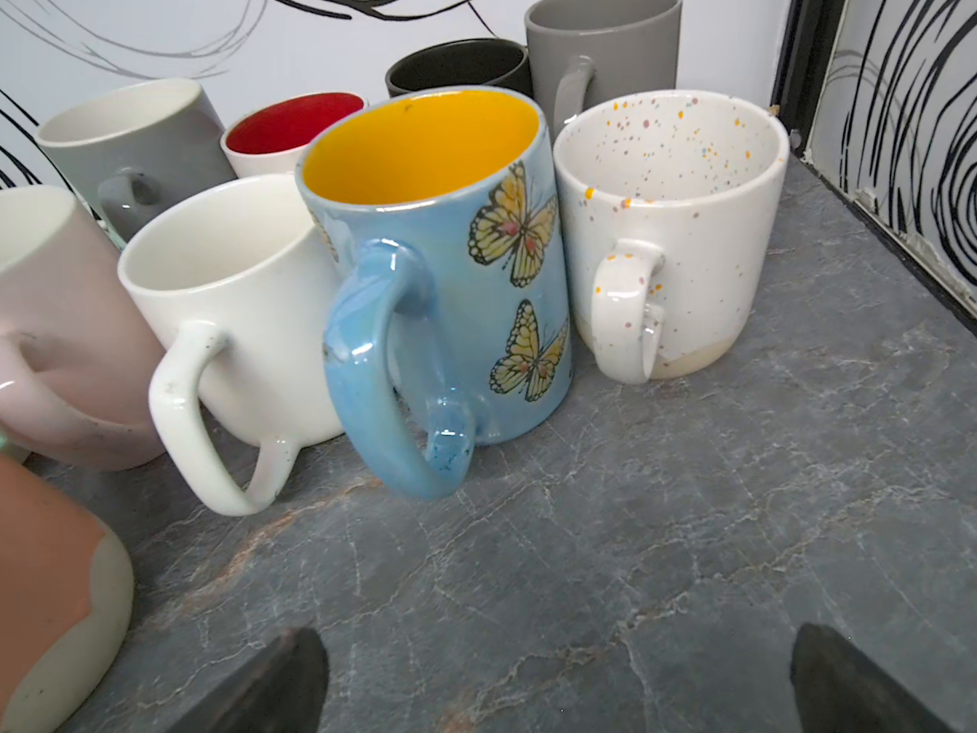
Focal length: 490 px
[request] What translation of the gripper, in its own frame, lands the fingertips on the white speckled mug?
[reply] right 3.7 cm; up 5.0 cm; forward 10.9 cm
